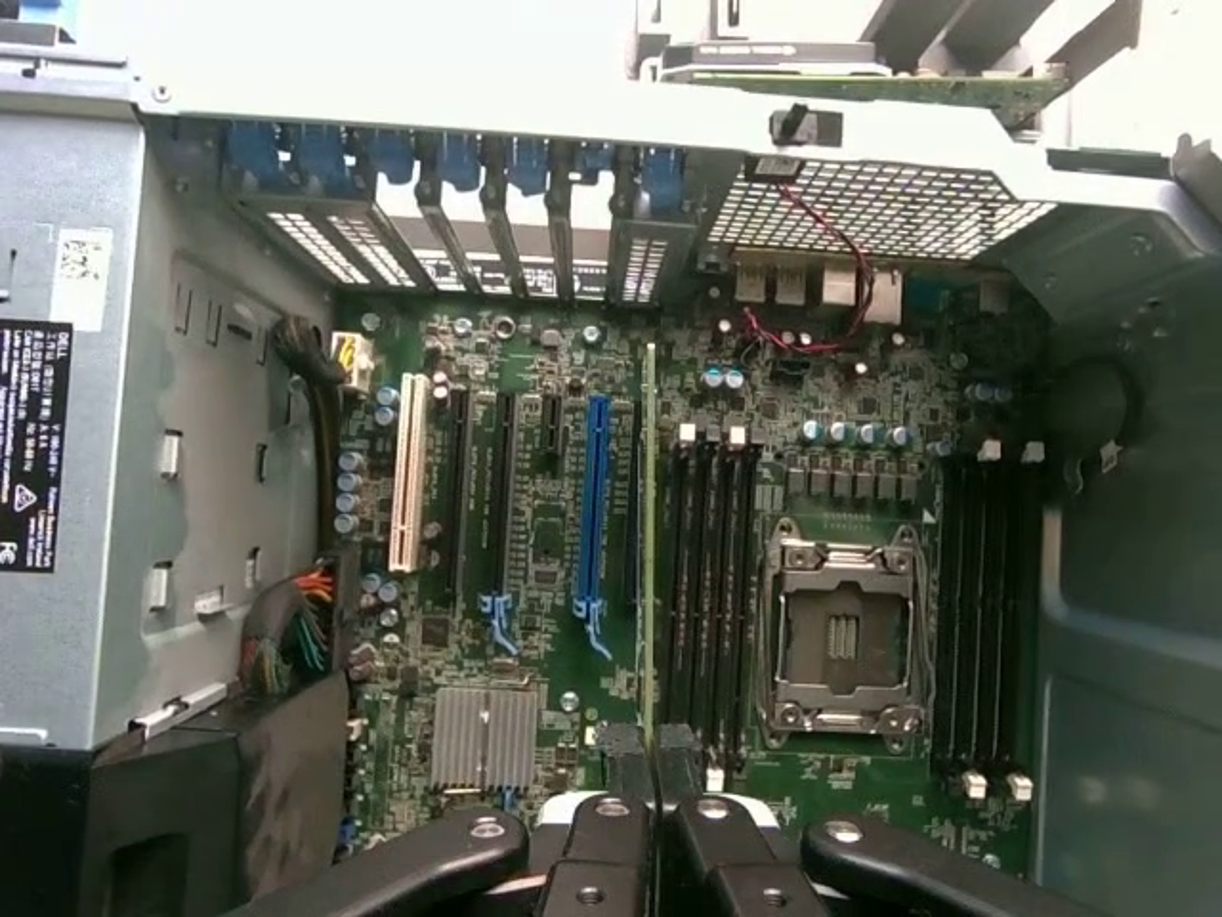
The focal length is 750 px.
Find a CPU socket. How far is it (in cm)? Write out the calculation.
Position in the image: (837, 600)
Endpoints: (837, 544), (846, 731)
Span in pixels = sqrt((846 - 837)^2 + (731 - 544)^2) = 187 px
Real span ≈ 8.3 cm
Distance from the camera = focal length * real span / span in pixels = 750 * 8.3 / 187 = 33.3 cm
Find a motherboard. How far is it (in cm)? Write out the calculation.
Position in the image: (527, 514)
Endpoints: (361, 554), (1031, 573)
Span in pixels = sqrt((1031 - 361)^2 + (573 - 554)^2) = 670 px
Real span ≈ 30.3 cm
Distance from the camera = focal length * real span / span in pixels = 750 * 30.3 / 670 = 33.9 cm
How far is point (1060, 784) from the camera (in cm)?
32.1
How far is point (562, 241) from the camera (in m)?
0.260
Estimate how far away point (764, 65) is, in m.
0.289
